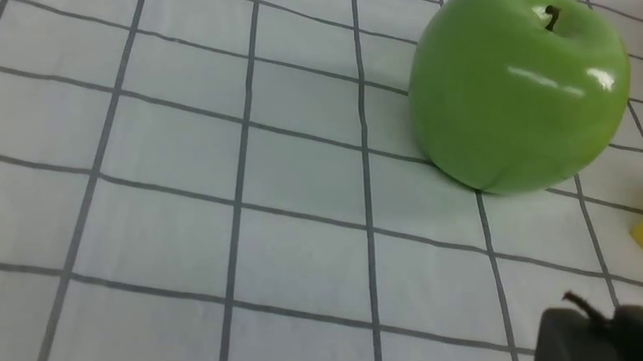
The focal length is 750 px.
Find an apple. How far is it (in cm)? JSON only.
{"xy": [518, 84], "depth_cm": 25.4}
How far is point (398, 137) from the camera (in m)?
0.30
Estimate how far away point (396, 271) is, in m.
0.26
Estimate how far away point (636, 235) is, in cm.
30.6
